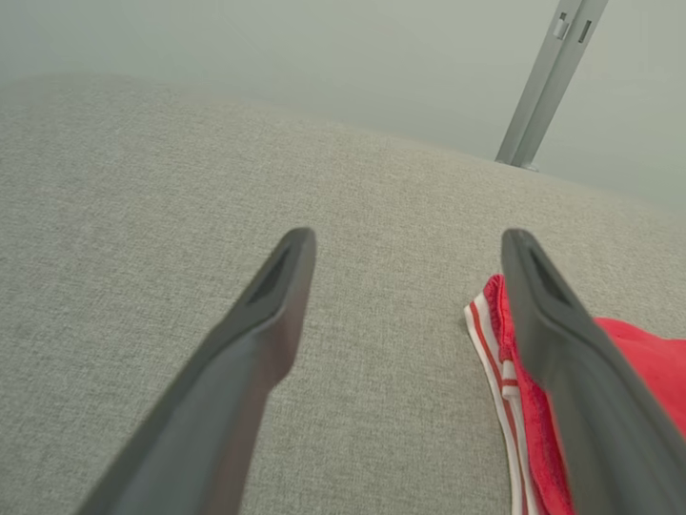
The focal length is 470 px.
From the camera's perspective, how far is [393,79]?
69.2cm

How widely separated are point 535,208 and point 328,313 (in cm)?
23.1

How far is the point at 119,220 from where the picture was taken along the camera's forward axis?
0.281 m

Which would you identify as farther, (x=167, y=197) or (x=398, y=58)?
(x=398, y=58)

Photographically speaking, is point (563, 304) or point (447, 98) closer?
point (563, 304)

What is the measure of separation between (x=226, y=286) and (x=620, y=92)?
2.226ft

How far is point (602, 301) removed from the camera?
0.306 metres

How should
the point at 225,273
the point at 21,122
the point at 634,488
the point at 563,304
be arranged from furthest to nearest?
the point at 21,122 > the point at 225,273 > the point at 563,304 > the point at 634,488

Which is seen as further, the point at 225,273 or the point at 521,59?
the point at 521,59

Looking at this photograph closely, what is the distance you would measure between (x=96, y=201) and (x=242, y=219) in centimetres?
8.5

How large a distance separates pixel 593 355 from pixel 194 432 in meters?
0.062

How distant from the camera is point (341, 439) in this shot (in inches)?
8.24

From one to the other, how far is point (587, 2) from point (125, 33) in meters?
0.663

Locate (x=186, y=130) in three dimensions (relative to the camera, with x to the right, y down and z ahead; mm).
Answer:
(-124, -101, 378)

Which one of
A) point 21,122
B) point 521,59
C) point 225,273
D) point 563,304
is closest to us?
point 563,304

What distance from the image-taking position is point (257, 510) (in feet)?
0.610

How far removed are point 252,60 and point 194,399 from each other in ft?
2.319

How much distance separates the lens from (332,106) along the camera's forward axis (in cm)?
72.8

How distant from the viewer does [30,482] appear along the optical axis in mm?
181

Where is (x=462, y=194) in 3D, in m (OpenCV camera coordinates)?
(0.101, -0.053, 0.383)

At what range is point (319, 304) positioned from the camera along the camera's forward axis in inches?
10.26

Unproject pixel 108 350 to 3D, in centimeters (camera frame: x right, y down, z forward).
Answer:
(-10.3, 4.1, 22.0)

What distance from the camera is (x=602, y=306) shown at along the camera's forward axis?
0.993 ft
